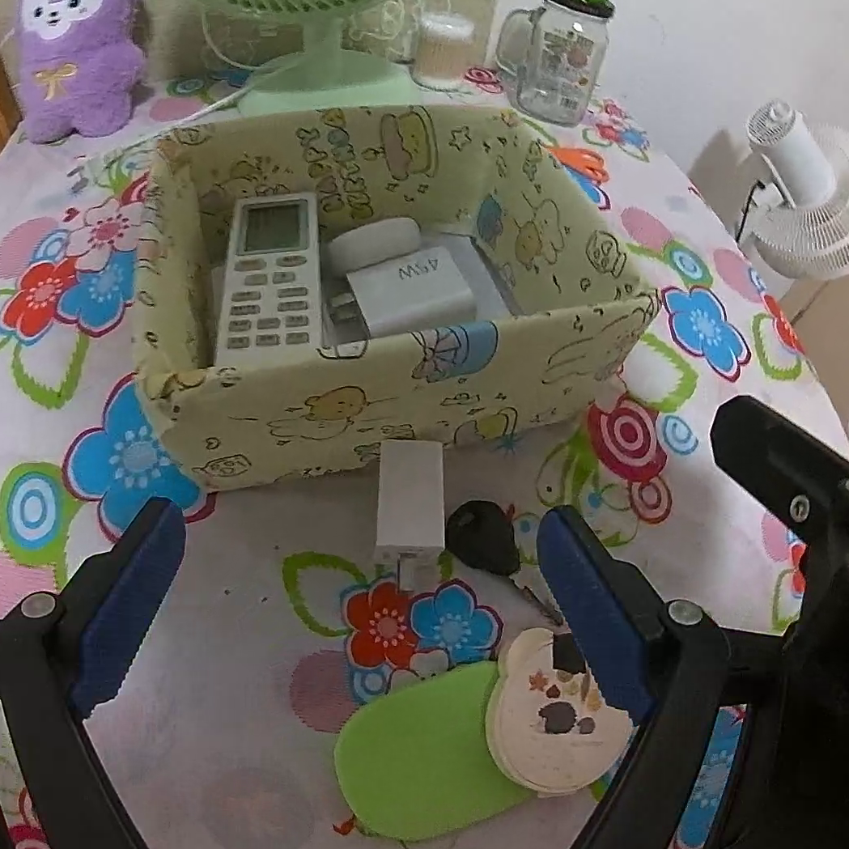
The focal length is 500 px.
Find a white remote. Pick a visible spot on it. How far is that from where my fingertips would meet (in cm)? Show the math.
Where the fingertips would meet: pixel (356, 498), depth ≈ 13.1 cm
White remote: pixel (272, 304), depth ≈ 20.8 cm
Forward = object depth - fingertip depth = 20.8 - 13.1 = 7.7 cm
Right of the fingertips ≈ -3.6 cm
Down from the fingertips ≈ -6.2 cm
Total distance = √(forward² + right² + down²) = √(7.7² + (-3.6)² + (-6.2)²) = 10.5 cm
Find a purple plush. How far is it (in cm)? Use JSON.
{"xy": [83, 63], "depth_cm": 33.2}
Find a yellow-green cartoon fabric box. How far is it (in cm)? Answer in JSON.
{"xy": [465, 169], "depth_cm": 27.1}
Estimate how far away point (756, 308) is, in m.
0.312
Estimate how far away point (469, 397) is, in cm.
18.4
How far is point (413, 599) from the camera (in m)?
0.199
